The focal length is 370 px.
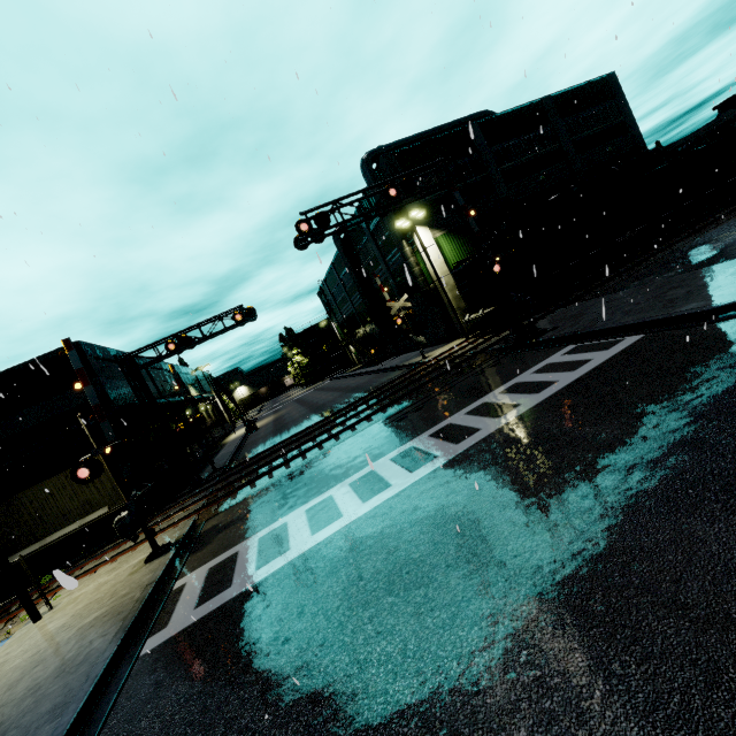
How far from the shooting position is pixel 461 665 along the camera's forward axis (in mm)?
3834

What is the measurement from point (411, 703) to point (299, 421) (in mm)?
27736

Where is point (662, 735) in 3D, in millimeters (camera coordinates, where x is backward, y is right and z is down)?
(-2625, 2104, 2621)

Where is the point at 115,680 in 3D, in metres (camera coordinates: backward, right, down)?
(-6.57, -4.50, 5.57)

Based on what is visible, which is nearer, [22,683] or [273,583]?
[273,583]

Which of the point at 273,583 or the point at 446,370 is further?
the point at 446,370

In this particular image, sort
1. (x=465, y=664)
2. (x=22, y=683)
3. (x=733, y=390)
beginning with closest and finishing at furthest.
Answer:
(x=465, y=664) → (x=733, y=390) → (x=22, y=683)

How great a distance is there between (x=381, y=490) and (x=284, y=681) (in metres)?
4.68

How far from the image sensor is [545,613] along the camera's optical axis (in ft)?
12.9

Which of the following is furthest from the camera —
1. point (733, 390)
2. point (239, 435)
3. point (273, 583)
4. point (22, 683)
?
point (239, 435)

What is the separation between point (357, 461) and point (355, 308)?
40160mm

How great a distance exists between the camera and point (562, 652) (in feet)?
11.4

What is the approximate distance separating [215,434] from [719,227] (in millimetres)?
51219

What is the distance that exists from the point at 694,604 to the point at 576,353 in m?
9.93

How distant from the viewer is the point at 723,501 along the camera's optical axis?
13.7ft

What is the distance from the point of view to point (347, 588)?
6.00 metres

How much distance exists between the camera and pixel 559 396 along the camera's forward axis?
9.39 meters

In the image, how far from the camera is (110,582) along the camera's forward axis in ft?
38.3

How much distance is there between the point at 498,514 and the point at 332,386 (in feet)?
145

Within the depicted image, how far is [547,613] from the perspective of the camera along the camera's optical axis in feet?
12.9

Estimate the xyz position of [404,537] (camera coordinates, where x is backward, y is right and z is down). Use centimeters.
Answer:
(-662, 65, 305)

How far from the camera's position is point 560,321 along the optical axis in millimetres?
16953

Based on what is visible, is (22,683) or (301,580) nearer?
(301,580)
